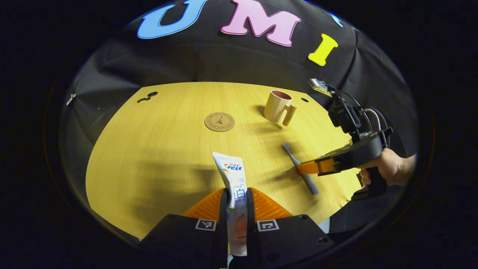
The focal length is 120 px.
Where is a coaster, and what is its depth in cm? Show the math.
Position in the image: (220, 121)
Edge pixels: (204, 122), (234, 122)
Apparent size = 234 - 204 = 30 px
Real size ≈ 8.8 cm
Distance from the camera = focal length × real size / apparent size = 120 × 8.8 / 30 = 35.2 cm
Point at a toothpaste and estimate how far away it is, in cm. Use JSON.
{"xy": [232, 176], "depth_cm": 13.4}
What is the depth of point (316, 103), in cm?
63.2
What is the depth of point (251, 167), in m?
0.252
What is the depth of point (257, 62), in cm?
48.5
